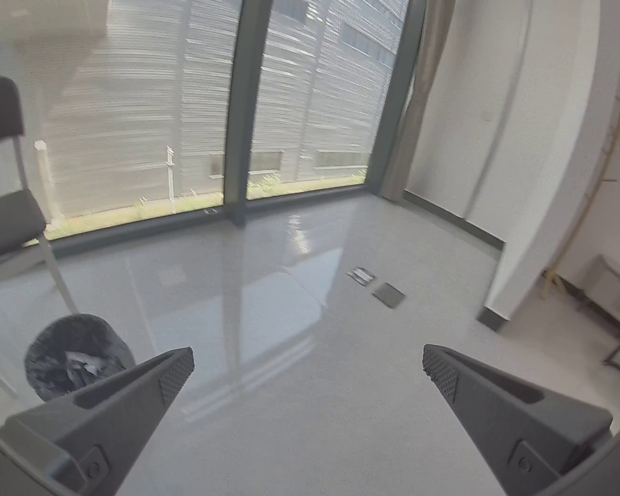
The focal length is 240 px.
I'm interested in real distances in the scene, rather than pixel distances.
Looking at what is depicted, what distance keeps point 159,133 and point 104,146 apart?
0.866ft

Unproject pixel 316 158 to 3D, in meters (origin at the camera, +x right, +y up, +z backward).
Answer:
(0.047, 0.663, -1.739)

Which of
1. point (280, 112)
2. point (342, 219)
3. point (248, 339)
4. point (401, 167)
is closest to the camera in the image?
point (248, 339)

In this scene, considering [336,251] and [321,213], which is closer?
[336,251]

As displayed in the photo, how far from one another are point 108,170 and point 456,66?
2.650m

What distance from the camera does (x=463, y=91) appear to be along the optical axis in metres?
1.659

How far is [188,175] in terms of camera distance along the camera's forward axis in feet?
3.845

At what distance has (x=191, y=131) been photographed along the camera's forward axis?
41.53 inches

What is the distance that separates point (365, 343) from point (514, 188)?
1.915m

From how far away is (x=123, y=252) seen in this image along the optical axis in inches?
38.20

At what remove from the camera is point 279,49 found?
3.542 ft

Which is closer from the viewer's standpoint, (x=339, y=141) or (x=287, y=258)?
(x=287, y=258)

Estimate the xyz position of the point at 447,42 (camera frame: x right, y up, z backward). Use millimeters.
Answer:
(1254, 1797, -1554)

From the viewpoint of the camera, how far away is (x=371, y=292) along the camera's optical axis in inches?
44.79

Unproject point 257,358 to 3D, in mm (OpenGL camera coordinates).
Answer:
(-170, -363, -756)

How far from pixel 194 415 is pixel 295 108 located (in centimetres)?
158.5

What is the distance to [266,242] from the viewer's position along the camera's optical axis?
1.292 meters

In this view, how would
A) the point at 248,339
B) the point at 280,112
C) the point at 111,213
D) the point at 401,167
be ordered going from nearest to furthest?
the point at 248,339
the point at 111,213
the point at 280,112
the point at 401,167

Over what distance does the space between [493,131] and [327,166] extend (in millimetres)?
1474

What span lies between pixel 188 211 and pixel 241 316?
733mm

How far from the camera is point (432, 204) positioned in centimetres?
221.6

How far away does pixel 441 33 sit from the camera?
1430 millimetres

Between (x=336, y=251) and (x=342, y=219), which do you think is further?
(x=342, y=219)
